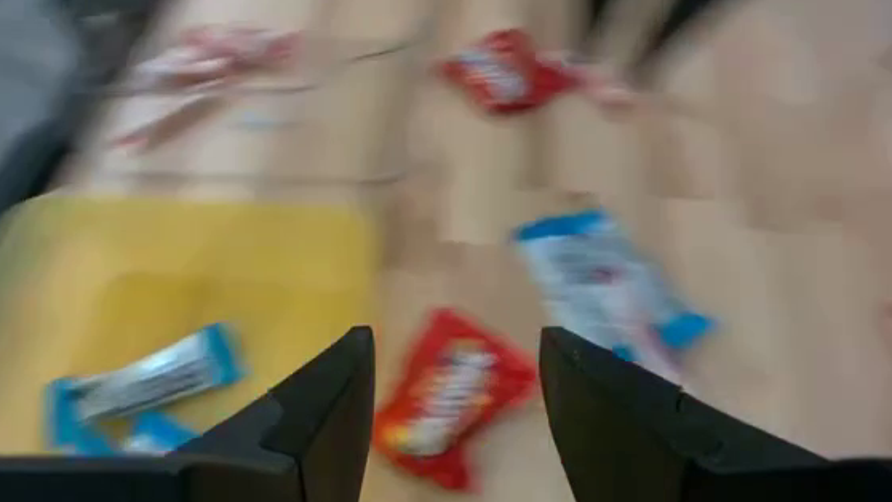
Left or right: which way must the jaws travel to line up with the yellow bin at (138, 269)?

left

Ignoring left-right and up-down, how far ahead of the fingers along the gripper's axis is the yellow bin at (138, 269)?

roughly 7.4 inches

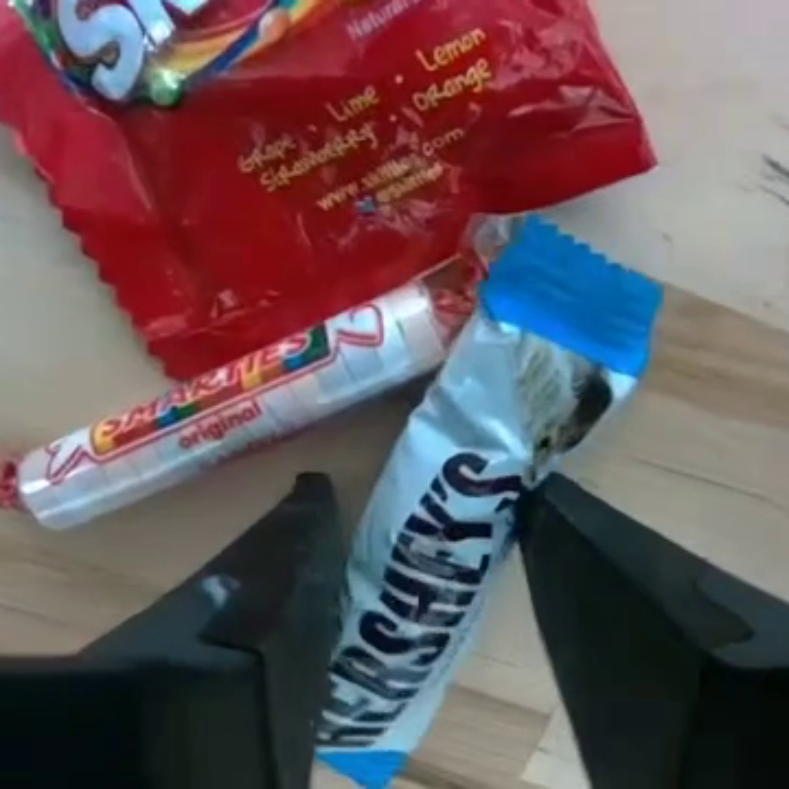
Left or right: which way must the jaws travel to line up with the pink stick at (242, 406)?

left

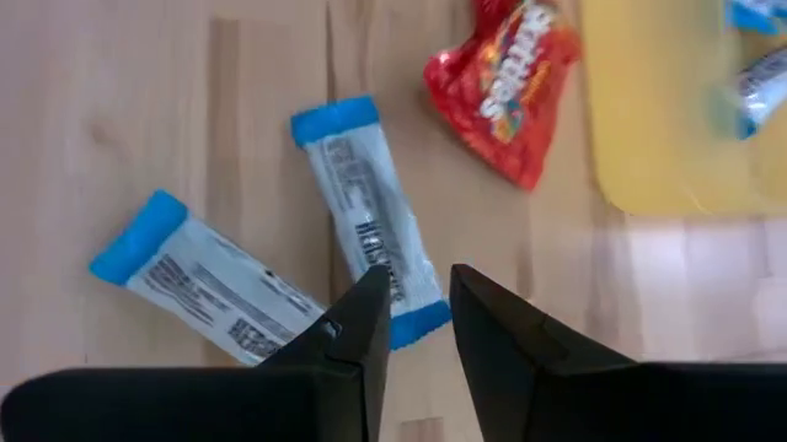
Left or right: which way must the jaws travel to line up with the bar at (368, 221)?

left

